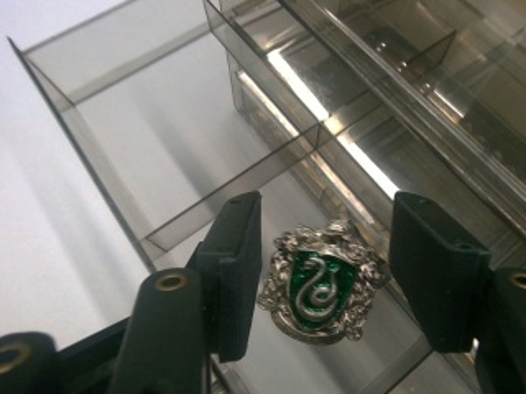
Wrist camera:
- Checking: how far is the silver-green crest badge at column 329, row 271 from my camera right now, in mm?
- Depth: 91 mm.
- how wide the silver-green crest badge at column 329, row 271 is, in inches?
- Best guess: 1.1 in.
